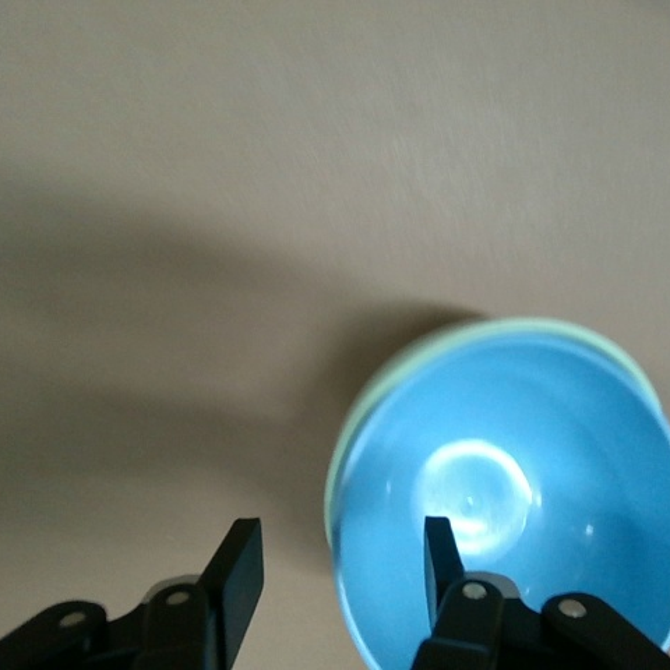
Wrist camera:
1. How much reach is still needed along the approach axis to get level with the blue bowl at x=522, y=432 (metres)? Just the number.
0.066
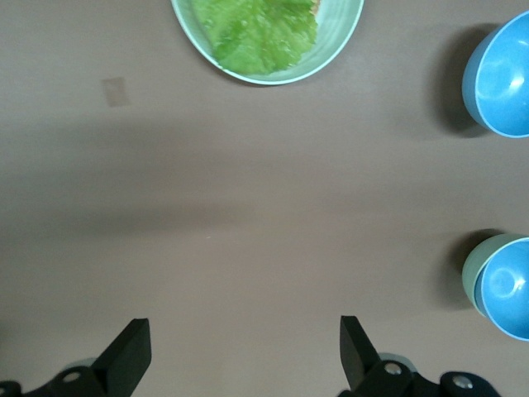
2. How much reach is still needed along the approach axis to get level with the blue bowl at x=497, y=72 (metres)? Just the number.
0.236
